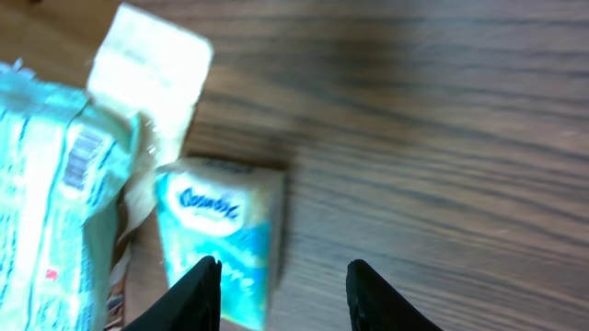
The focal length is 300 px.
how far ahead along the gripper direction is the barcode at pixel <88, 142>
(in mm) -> ~40mm.
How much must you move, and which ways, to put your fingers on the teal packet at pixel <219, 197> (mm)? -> Left: 29mm; up: 9mm; forward: 31mm.
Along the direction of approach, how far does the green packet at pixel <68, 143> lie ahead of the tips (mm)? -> ~39mm.
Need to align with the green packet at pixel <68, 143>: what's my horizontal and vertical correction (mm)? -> Left: 90mm; up: 29mm.
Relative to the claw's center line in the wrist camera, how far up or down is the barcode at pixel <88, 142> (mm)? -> Up: 29mm.
